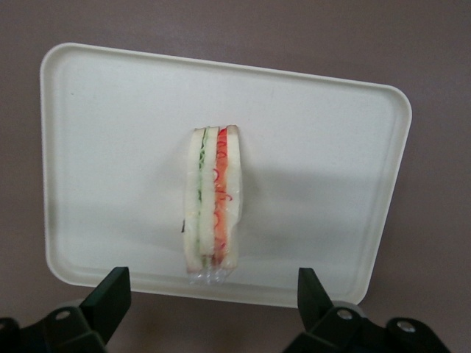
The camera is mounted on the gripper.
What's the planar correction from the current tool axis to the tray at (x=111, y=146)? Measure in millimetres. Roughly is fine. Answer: left: 124 / up: 64
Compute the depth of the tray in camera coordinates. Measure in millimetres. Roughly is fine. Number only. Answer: 308
